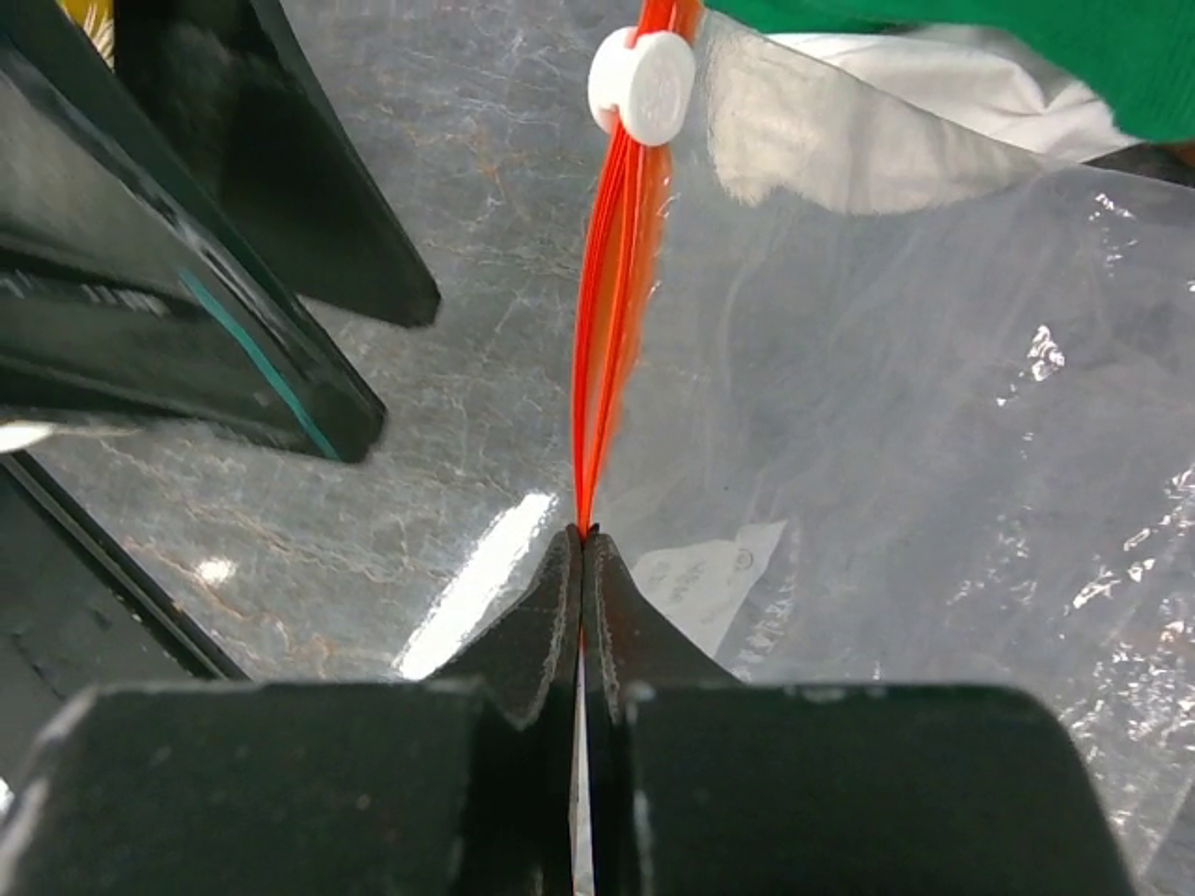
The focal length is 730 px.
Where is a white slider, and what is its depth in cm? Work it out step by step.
Location: (641, 84)
Edges: (591, 72), (689, 96)
Size in the image = √((689 - 591)² + (96 - 72)²) = 101 px
Actual size ≈ 1.6 cm
Distance = focal length · actual size / size in the image = 730 · 1.6 / 101 = 11.6 cm
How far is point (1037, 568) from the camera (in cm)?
30.7
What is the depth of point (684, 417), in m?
0.354
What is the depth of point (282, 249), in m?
0.173
